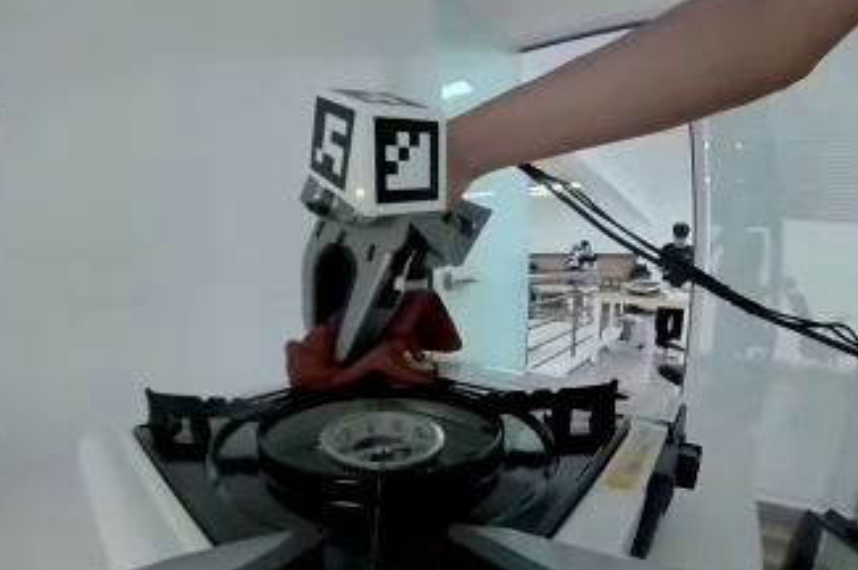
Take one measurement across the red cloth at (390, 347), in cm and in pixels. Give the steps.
Real size ≈ 15.0 cm
Opposite edges: (292, 383), (454, 325)
Apparent size = √((454 − 292)² + (383 − 325)²) = 172 px
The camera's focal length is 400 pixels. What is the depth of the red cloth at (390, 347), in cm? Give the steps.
Depth = focal length × real size / apparent size = 400 × 15.0 / 172 = 34.9 cm
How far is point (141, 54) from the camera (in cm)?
71.7
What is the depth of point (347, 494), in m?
0.146
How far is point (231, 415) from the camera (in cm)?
21.4
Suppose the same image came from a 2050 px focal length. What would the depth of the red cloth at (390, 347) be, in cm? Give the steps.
Depth = focal length × real size / apparent size = 2050 × 15.0 / 172 = 178.8 cm
